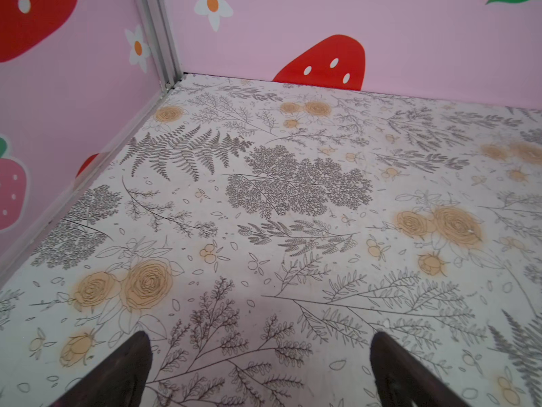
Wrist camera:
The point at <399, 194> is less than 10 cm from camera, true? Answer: No.
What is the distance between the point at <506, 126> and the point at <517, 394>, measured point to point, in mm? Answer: Best guess: 312 mm.
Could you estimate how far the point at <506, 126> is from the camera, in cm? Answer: Close to 31.0 cm.
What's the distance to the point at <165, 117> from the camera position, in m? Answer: I'd say 0.309 m.
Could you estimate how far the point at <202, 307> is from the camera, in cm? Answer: I'd estimate 16.4 cm.
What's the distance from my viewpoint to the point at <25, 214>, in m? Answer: 0.235 m from the camera.
